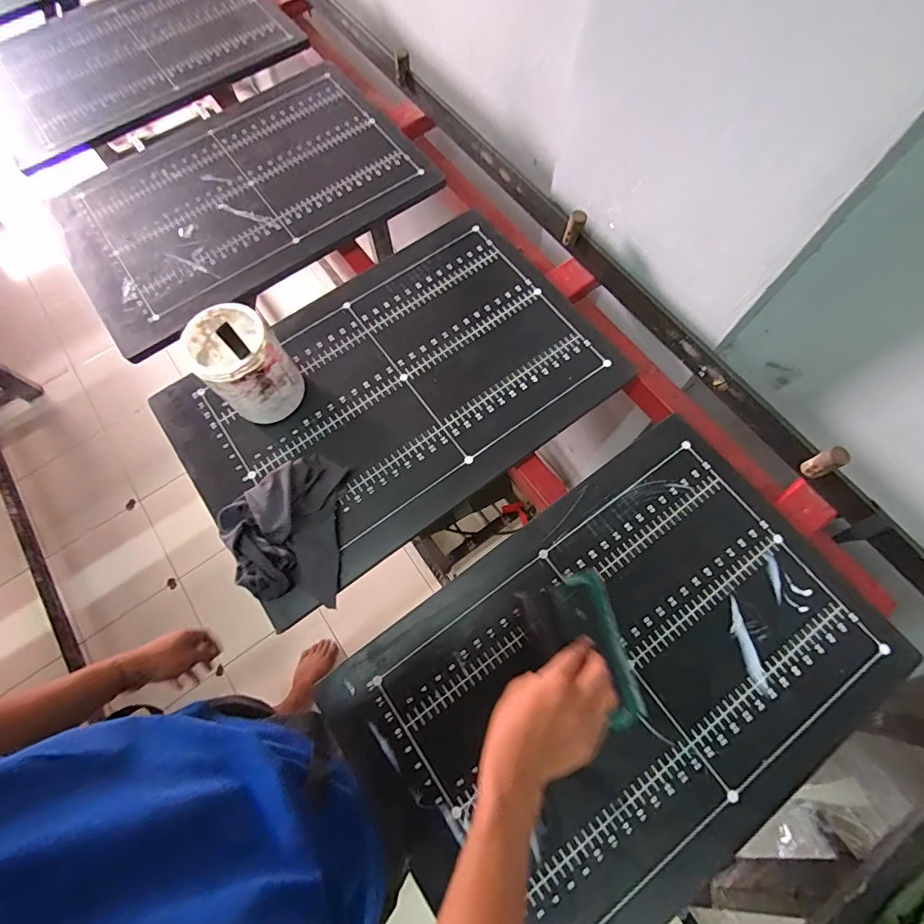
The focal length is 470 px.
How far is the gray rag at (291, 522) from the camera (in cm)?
57.9
